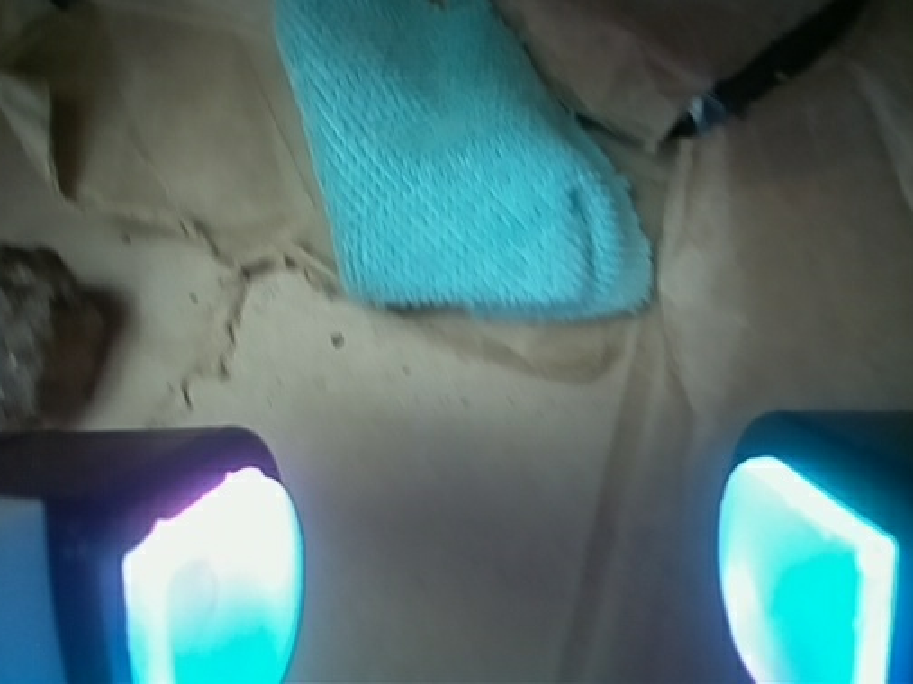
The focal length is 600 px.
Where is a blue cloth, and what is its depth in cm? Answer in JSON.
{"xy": [470, 197], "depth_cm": 10.9}
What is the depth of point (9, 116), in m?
0.115
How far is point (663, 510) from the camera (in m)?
0.121
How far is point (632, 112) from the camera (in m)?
0.135
